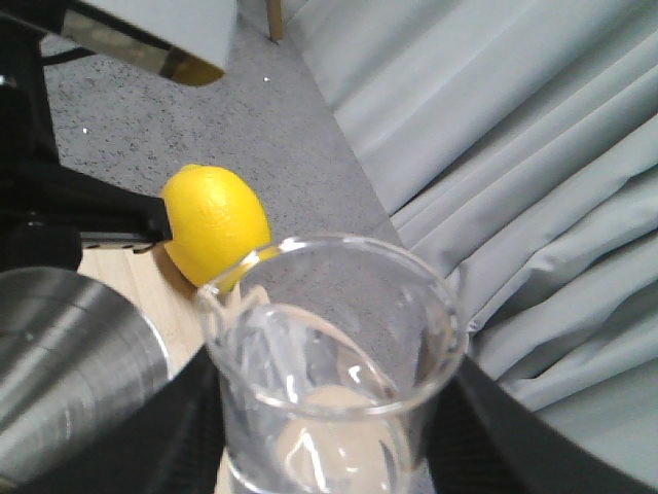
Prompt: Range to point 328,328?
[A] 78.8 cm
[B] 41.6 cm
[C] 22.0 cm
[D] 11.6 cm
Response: D

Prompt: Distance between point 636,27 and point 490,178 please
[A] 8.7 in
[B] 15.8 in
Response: A

